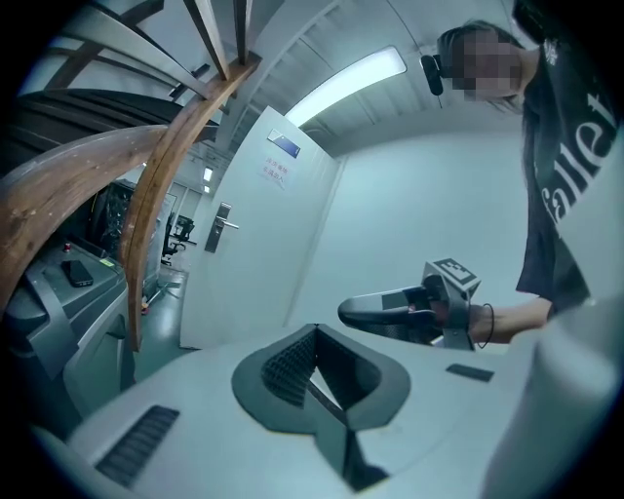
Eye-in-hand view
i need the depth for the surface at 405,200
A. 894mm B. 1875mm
A.
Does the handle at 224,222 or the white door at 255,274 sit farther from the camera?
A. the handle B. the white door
B.
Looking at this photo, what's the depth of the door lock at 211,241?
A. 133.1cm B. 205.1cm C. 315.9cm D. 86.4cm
D.
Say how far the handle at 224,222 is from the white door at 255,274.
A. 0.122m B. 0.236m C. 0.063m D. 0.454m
D.
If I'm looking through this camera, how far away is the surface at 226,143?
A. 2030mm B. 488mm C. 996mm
A.
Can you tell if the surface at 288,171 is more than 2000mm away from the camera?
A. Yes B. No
B.
